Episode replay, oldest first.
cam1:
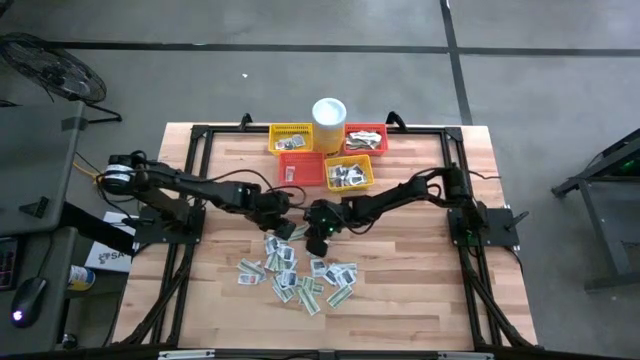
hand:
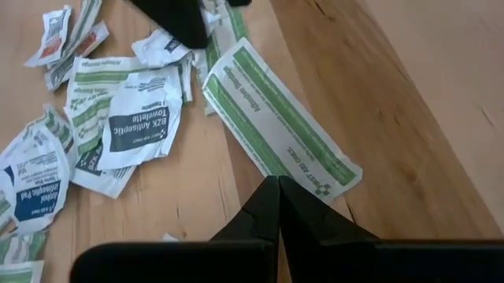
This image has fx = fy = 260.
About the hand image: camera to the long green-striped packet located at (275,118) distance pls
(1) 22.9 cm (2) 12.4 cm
(2)
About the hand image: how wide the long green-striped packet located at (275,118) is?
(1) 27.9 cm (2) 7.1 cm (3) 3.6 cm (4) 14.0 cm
(3)
